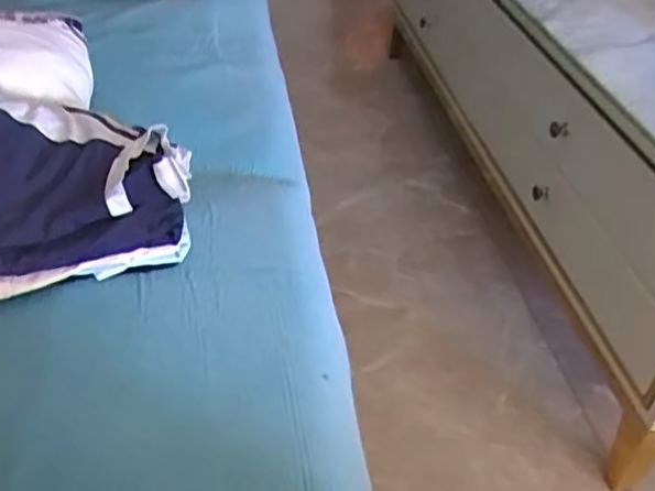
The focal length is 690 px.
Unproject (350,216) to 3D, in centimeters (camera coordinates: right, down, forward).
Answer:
(4.9, -6.1, 144.8)

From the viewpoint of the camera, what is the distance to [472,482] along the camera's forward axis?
95.2cm

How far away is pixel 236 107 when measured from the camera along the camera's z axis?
113.2 cm

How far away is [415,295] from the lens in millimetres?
1304

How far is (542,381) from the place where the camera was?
1.095 m

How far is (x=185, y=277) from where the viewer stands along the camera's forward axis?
0.680m

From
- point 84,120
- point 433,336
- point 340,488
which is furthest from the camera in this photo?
point 433,336

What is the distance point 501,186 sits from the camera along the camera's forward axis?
1242mm

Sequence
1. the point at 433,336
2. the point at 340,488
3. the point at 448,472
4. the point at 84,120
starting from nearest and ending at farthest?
the point at 340,488
the point at 84,120
the point at 448,472
the point at 433,336

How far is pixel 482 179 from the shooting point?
4.571 ft

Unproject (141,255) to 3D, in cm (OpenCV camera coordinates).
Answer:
(-17.6, 1.0, 64.6)

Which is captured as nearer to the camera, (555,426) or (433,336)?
(555,426)

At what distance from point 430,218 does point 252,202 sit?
0.676 meters

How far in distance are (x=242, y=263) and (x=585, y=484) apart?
0.606 m

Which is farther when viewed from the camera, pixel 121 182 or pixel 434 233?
pixel 434 233

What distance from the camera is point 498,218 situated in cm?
126.6

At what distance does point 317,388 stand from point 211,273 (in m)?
0.165

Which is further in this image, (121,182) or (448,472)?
(448,472)

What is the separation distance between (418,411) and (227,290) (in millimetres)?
505

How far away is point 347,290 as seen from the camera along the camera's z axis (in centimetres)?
127.4

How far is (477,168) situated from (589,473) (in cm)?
64.2

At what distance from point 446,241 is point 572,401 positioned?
443 mm

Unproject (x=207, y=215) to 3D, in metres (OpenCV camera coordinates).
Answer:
(-0.137, -0.035, 0.781)
